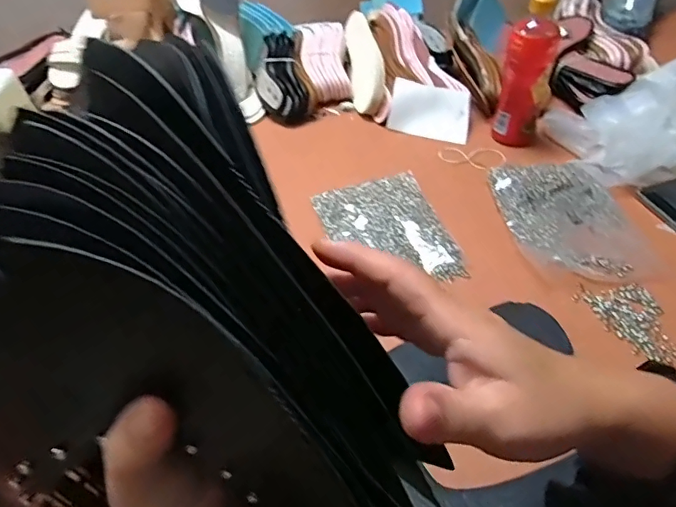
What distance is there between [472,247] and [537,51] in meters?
0.27

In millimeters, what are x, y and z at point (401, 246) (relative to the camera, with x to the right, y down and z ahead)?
(76, -9, 585)

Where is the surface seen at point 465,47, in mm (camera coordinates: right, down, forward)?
(206, -333, 778)

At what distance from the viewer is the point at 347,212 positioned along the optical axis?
2.046 feet

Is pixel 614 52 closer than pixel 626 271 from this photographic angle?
No

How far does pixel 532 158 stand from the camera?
69.0 cm

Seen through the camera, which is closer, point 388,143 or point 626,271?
point 626,271

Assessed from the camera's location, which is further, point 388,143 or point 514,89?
point 388,143

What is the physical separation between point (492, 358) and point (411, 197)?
456 mm

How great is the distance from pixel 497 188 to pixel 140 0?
622 millimetres

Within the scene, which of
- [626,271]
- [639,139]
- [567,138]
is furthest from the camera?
[567,138]

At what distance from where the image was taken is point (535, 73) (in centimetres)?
63.9

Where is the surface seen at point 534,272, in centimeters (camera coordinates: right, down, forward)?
(21.4, 2.0, 53.8)

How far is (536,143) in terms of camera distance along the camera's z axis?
0.70 meters

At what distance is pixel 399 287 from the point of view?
0.699 ft

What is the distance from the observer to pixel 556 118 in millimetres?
735

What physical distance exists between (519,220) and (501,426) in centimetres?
46.1

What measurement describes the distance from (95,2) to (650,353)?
885mm

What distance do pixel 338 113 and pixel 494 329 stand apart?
65.0cm

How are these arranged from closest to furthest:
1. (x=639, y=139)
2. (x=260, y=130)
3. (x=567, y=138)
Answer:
(x=639, y=139) → (x=567, y=138) → (x=260, y=130)

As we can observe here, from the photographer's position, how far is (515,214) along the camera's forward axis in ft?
2.02

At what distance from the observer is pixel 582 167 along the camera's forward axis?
637 mm

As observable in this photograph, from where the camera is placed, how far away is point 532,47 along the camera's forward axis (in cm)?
61.7
